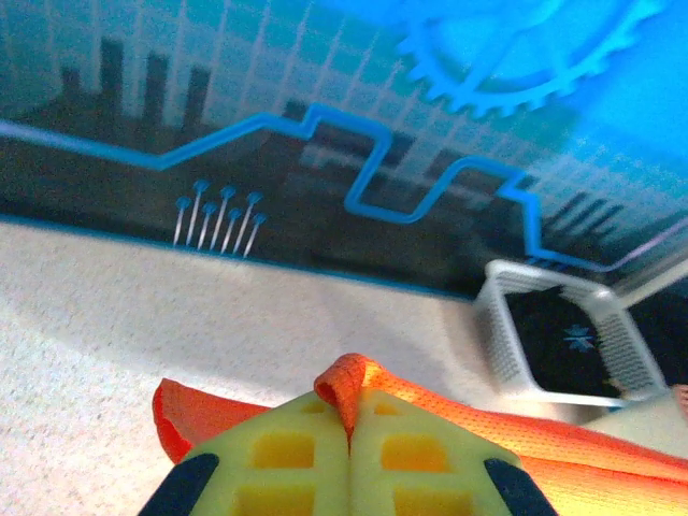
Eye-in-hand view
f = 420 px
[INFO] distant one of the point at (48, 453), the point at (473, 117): The point at (473, 117)
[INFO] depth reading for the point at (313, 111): 499 mm
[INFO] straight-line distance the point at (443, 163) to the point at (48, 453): 582 mm
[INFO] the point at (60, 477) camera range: 428 mm
